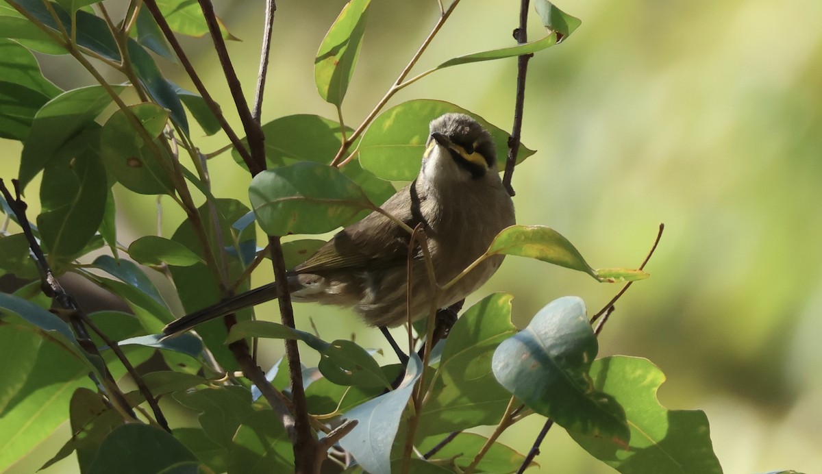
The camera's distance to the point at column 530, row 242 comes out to 31.1 centimeters.
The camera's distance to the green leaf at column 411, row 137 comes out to 39.1 centimeters.
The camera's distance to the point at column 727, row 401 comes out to 57.7 centimeters.
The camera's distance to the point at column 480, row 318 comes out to 32.8 centimeters.
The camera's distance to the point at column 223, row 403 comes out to 35.7 centimeters.
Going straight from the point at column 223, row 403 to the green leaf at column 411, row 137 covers 10.7 centimeters.
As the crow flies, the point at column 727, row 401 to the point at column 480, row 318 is 29.0 centimeters.
